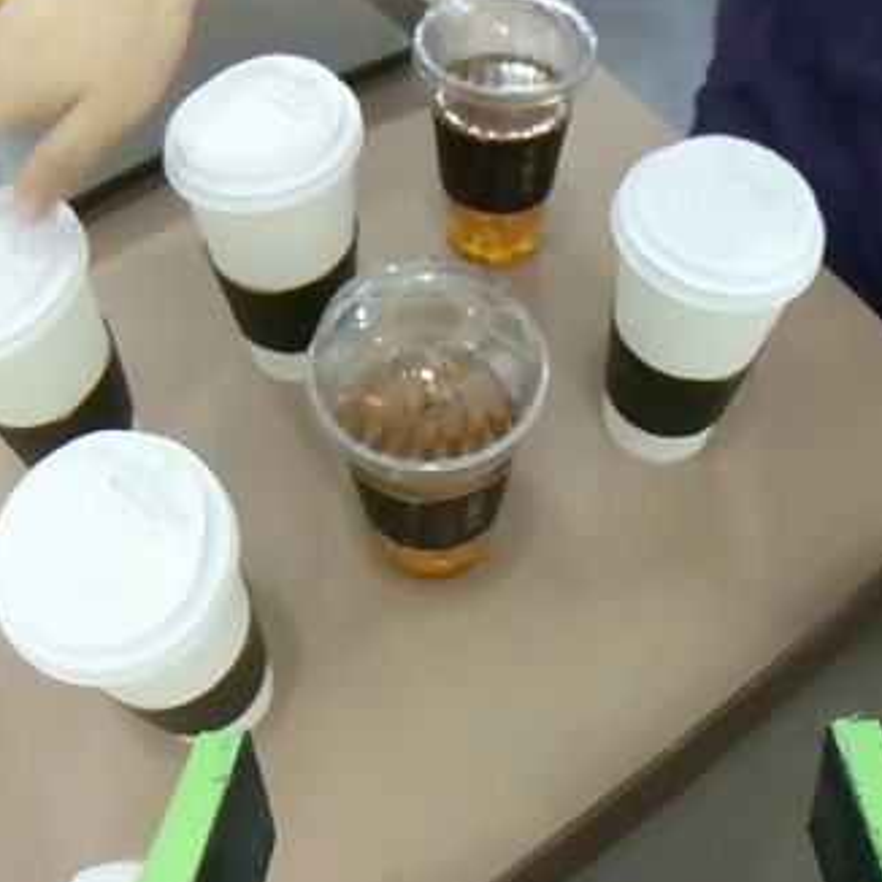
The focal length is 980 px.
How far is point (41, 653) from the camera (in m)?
0.284
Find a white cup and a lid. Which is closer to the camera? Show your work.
White cup: at (117, 591), depth ≈ 29.0 cm
Lid: at (721, 225), depth ≈ 38.6 cm
Depths: 29.0 < 38.6
Closer to the camera: white cup
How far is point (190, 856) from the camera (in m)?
0.104
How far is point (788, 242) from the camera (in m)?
0.384
